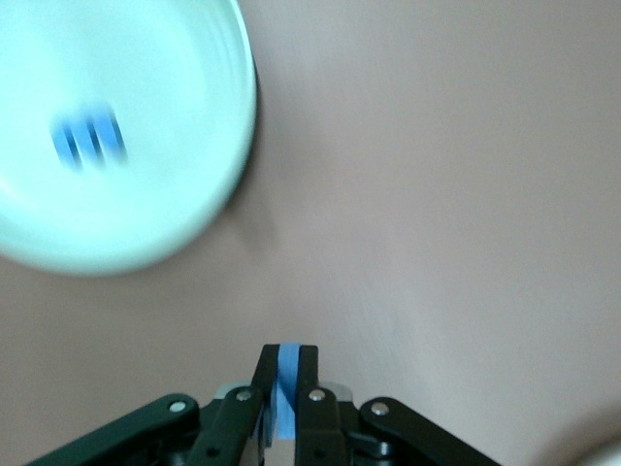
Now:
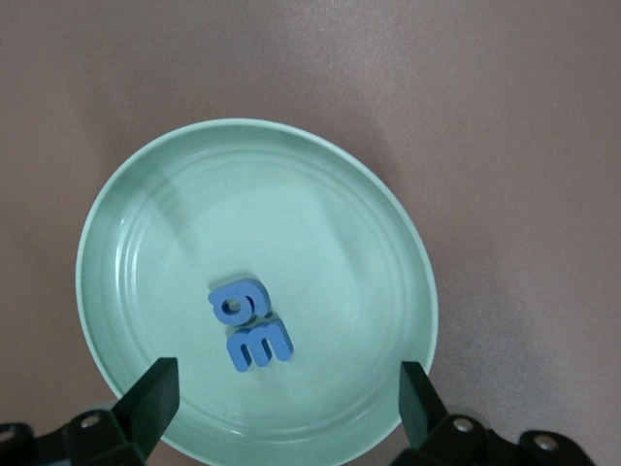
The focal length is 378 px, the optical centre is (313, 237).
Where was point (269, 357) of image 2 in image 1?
[97, 151]
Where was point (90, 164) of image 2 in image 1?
out of view
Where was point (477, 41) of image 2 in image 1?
out of view
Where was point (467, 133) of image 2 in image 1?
out of view
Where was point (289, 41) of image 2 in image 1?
out of view
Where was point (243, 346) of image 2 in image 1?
[69, 135]
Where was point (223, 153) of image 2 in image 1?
out of view
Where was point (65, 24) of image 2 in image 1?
out of view
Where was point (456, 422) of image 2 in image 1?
on the gripper
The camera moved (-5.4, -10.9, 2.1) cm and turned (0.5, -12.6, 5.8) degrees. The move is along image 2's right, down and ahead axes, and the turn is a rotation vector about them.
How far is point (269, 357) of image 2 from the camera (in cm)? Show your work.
Same point in image 1: (97, 151)
Lens distortion: small
With the camera's turn undone = (97, 151) rotated by (-0.5, 12.6, -5.8) degrees = (190, 178)
Shift in y = 178 - 357 = -179 px
Pixels from centre = 178 - 237 = -59 px
Depth = (focal length * move down - pixels from centre * move ahead) / shift = (378 * (-10.9) - (-59) * 2.1) / (-179) = (-4120.2 - (-123.9)) / (-179) = -3996.3 / (-179) = 22.3 cm
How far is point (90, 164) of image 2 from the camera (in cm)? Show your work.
Same point in image 1: out of view, so can't triangulate
Estimated depth ~ 22.6 cm
